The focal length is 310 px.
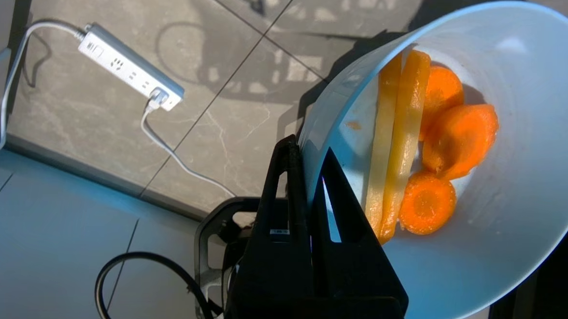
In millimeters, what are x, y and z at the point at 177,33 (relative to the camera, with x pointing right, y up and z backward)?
(-208, 247, -605)

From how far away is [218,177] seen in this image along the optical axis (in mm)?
926

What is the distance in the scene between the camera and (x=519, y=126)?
0.464 feet

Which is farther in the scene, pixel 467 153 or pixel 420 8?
pixel 420 8

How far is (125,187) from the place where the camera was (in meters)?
0.96

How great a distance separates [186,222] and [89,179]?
0.32 metres

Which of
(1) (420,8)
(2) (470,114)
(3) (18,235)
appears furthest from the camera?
(3) (18,235)

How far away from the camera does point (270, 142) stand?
0.82 metres

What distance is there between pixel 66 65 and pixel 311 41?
0.52 meters

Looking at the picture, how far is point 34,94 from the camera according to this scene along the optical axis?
2.306ft

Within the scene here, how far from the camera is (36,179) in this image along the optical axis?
0.78m

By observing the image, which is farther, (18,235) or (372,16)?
(18,235)

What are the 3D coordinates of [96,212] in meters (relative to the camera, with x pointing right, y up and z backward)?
(-0.513, -0.146, -0.839)

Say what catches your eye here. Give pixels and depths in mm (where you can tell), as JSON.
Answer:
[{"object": "dish", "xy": [521, 201], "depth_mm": 146}, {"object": "scraps", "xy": [429, 143]}, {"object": "white power strip", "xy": [130, 73], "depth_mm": 632}]

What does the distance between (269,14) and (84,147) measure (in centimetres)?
61.5

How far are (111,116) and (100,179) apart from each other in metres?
0.28

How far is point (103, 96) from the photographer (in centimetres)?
70.8

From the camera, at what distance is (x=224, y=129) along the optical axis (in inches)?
31.04
